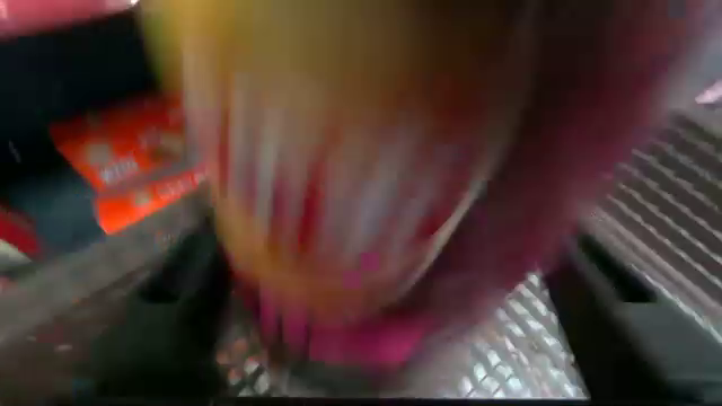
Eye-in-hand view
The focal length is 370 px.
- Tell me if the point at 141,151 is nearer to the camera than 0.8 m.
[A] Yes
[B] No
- A
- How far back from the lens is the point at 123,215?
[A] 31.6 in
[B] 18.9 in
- B
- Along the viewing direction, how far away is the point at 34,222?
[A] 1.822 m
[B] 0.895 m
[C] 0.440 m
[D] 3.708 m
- C
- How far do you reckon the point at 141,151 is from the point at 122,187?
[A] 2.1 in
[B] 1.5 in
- A
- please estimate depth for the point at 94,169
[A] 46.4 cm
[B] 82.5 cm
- A
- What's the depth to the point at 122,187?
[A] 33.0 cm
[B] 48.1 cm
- B
